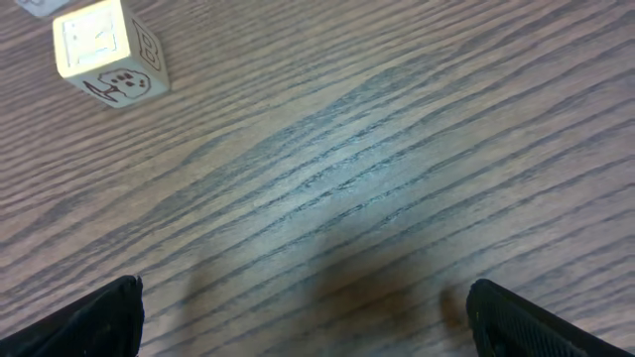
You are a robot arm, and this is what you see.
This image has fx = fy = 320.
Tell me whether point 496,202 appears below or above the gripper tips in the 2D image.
above

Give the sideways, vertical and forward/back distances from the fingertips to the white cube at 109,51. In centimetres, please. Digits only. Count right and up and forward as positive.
-8.2, +6.4, +6.4

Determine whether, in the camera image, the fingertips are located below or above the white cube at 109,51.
below

